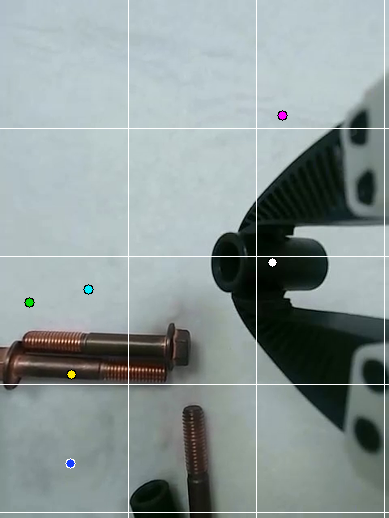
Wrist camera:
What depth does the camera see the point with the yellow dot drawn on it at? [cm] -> 16.1
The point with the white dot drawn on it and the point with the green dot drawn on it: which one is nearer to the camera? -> point with the white dot drawn on it
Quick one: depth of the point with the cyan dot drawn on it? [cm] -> 17.0
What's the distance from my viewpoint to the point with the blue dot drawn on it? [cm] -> 16.5
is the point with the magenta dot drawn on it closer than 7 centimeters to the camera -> no
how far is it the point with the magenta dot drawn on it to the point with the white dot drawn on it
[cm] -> 8.9
